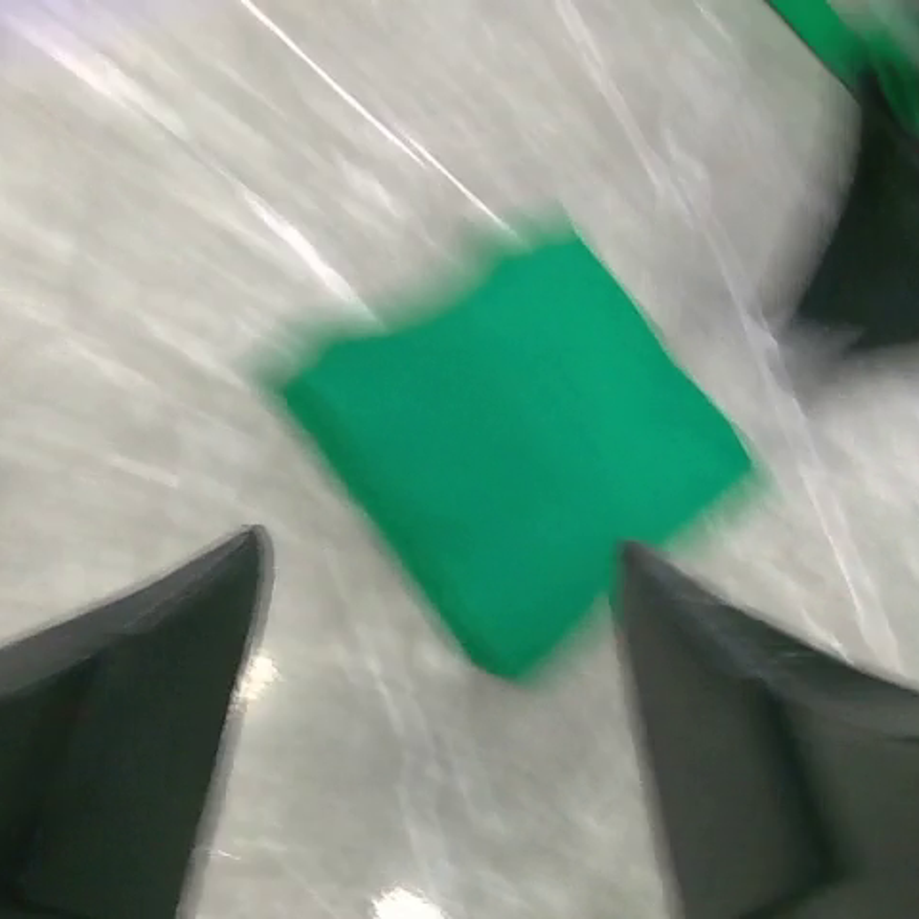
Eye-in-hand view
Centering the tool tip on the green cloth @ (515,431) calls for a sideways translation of 1.2 in to the right.
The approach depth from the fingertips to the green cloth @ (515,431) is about 7.8 in.
